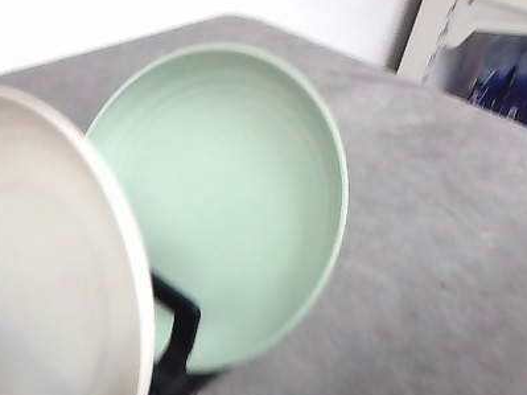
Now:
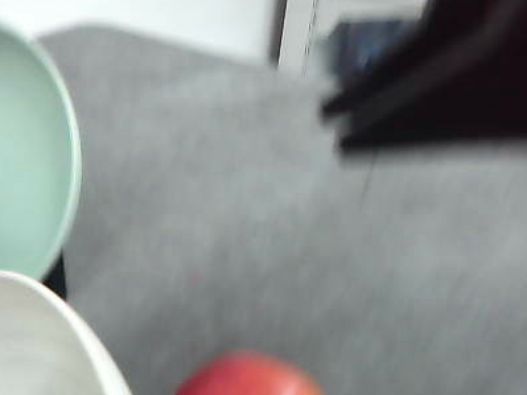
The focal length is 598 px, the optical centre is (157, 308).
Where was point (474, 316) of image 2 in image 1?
out of view
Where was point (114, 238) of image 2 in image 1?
hidden
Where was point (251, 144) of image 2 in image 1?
[423, 182]
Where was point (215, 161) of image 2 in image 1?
[389, 198]
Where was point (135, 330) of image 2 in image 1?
[334, 391]
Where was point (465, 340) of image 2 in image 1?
out of view
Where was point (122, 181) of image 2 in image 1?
hidden
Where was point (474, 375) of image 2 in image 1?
out of view
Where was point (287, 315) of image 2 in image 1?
out of view
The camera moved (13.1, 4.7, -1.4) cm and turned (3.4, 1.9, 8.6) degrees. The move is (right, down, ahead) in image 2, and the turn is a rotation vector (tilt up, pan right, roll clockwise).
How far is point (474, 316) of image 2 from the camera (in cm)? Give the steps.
Match in image 1: out of view, so can't triangulate
Depth by eye ~ 43.7 cm
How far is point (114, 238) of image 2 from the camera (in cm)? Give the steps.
Match in image 1: hidden, so can't triangulate
Depth by eye ~ 50.5 cm
